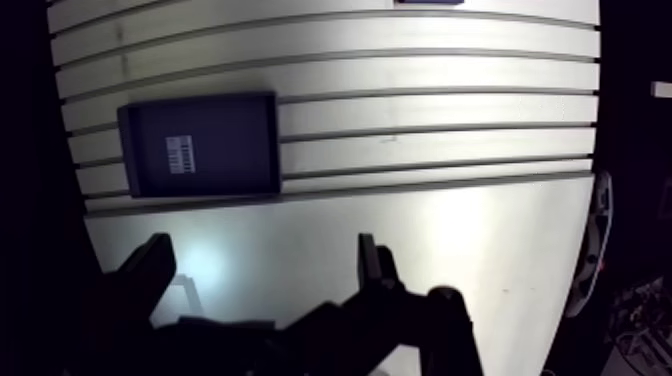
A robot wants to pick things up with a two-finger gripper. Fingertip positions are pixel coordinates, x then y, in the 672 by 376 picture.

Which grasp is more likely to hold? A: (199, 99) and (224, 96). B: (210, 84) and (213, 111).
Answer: B

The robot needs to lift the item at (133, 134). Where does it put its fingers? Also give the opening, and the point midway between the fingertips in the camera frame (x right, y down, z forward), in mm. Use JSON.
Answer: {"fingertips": [[196, 89], [197, 110]], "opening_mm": 27, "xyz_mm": [-169, -124, 450]}

